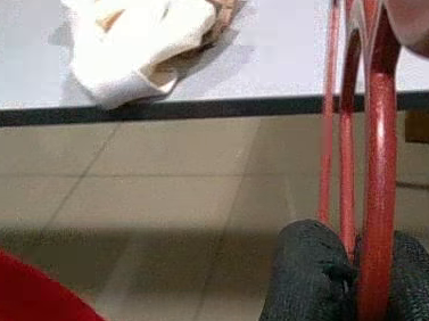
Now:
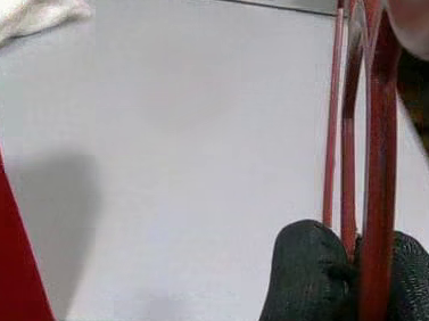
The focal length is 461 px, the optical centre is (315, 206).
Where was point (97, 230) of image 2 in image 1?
out of view
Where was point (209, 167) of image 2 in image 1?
out of view
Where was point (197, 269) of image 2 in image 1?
out of view
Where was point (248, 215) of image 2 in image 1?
out of view
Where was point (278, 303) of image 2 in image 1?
on the gripper
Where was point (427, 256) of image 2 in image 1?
on the gripper
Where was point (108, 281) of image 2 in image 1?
out of view
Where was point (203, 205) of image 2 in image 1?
out of view
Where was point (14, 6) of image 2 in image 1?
out of view
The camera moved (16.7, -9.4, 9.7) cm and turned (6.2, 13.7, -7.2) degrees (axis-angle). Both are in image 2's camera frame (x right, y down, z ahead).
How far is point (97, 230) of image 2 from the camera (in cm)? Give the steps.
Same point in image 1: out of view, so can't triangulate
Depth by eye ~ 27.7 cm
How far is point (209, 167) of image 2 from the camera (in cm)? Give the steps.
Same point in image 1: out of view, so can't triangulate
Depth by eye ~ 35.2 cm
